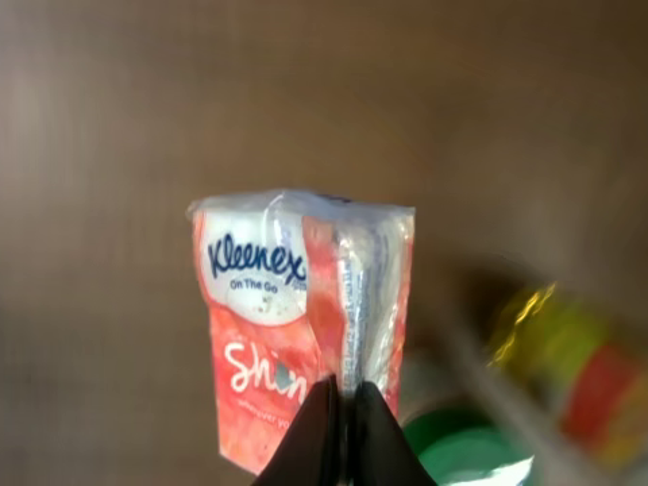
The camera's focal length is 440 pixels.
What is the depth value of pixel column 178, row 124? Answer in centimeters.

24.1

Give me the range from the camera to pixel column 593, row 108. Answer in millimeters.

254

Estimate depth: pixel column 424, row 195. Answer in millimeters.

255

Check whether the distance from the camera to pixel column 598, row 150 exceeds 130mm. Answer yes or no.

Yes

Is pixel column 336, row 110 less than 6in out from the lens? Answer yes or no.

No

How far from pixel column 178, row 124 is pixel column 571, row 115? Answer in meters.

0.228

